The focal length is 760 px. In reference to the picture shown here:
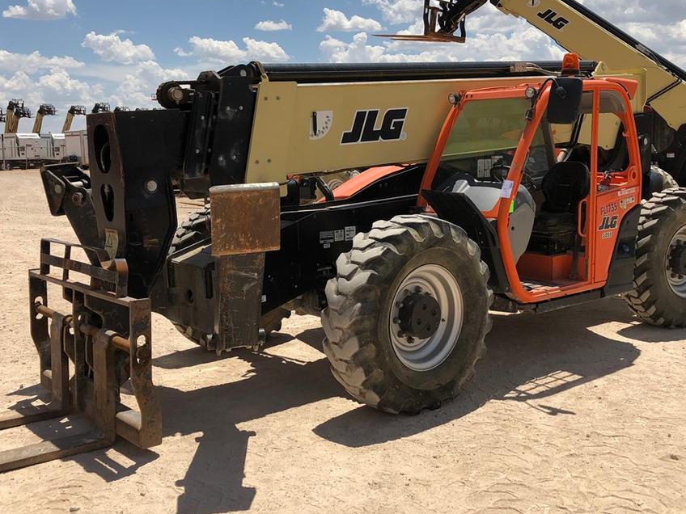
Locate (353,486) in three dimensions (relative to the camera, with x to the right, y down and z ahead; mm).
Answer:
(63, 1324, 4398)

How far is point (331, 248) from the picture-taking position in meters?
5.99

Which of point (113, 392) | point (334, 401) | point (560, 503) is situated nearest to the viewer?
point (560, 503)

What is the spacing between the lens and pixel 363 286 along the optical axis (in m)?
5.04

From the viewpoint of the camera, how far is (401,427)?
5250 millimetres

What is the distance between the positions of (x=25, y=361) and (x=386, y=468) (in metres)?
3.86

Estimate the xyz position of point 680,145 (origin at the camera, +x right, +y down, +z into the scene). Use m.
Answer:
(6.28, -2.07, 14.03)

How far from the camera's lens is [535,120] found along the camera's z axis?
625 centimetres

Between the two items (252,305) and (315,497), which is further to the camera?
(252,305)

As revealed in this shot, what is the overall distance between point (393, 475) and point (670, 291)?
431 cm

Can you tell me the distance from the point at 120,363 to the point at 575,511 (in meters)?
2.93

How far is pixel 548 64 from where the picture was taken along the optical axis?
7.41m

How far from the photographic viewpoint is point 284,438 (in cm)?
513

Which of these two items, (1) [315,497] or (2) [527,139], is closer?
(1) [315,497]

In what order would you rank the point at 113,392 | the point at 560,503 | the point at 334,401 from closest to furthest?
the point at 560,503 → the point at 113,392 → the point at 334,401

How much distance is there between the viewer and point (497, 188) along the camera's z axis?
6268 millimetres

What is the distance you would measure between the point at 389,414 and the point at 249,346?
1112 millimetres

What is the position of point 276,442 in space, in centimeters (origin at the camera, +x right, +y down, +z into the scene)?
(-44, 123, 505)

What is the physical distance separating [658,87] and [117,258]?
12021mm

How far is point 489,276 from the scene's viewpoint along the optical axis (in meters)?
5.97

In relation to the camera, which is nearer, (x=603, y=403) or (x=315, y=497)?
(x=315, y=497)

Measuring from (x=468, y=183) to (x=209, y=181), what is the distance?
2.30 meters

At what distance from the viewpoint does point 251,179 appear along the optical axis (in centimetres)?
549
